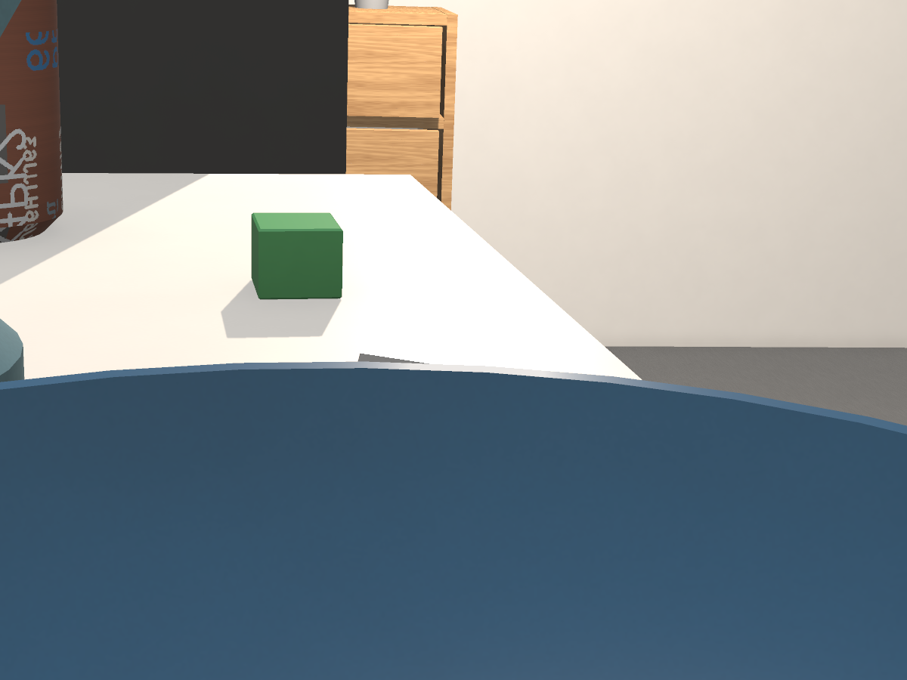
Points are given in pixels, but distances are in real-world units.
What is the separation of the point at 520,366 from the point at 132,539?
190 millimetres

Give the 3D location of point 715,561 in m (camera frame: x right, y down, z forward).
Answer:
(0.031, 0.026, 0.177)

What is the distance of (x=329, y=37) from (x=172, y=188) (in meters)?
0.348

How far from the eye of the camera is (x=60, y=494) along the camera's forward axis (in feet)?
0.577

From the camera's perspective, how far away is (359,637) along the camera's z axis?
0.178 metres

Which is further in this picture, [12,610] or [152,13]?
[152,13]

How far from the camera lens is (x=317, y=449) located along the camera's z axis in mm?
187

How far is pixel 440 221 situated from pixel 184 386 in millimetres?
363

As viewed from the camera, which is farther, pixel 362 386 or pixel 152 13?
pixel 152 13

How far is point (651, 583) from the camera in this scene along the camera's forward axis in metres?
0.178

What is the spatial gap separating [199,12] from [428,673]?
0.770 m

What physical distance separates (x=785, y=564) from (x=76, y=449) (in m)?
0.083

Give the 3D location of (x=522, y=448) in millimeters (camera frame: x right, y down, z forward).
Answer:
(9, 13, 187)

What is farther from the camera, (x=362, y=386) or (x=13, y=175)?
(x=13, y=175)

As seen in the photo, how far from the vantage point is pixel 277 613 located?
17.8 cm

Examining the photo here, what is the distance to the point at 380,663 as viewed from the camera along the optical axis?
176 millimetres

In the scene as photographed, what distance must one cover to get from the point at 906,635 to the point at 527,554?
0.146ft

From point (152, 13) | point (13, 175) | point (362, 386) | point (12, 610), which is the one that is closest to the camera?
point (12, 610)

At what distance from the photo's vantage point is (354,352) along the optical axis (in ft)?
1.201

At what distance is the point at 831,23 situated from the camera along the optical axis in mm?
3467

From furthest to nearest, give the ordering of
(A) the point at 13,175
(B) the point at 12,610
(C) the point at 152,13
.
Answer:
(C) the point at 152,13, (A) the point at 13,175, (B) the point at 12,610

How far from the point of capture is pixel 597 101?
135.96 inches

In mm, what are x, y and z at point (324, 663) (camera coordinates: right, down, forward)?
(-15, 37, 175)
